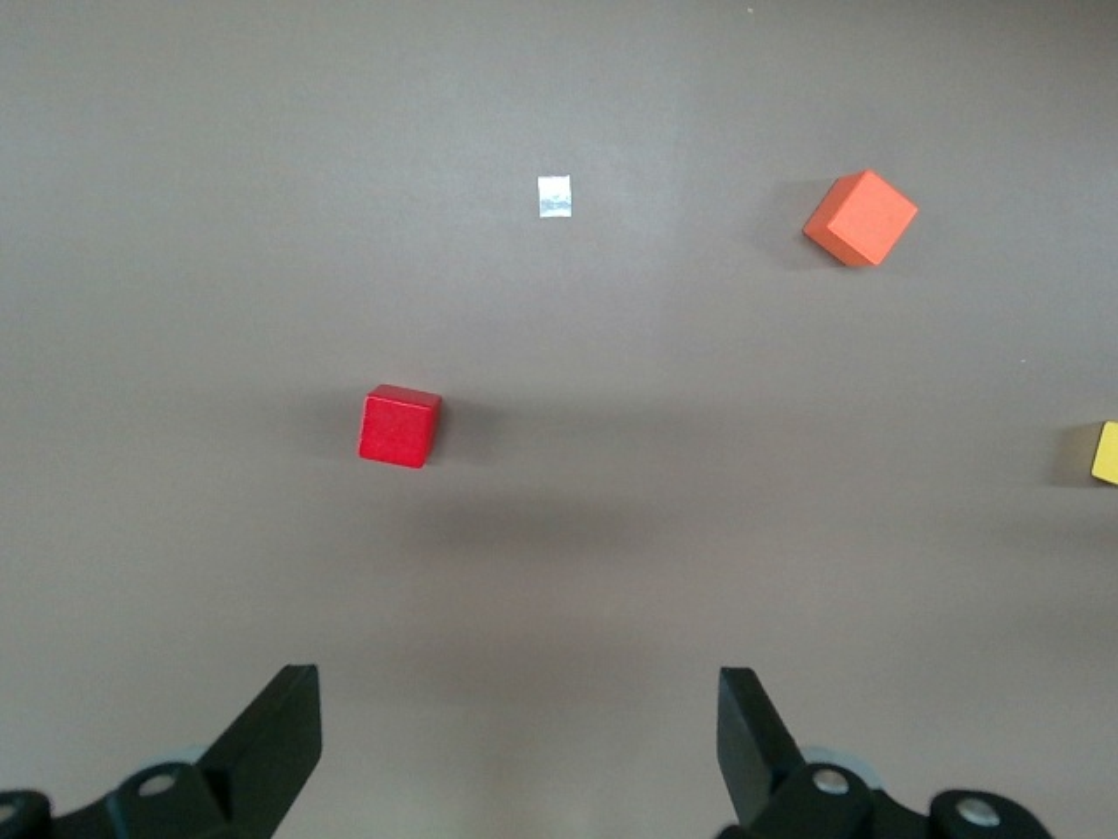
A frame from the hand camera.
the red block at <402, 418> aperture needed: 0.052m
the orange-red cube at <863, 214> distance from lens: 0.483m
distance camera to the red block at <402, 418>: 0.498m
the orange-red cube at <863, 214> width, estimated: 0.060m
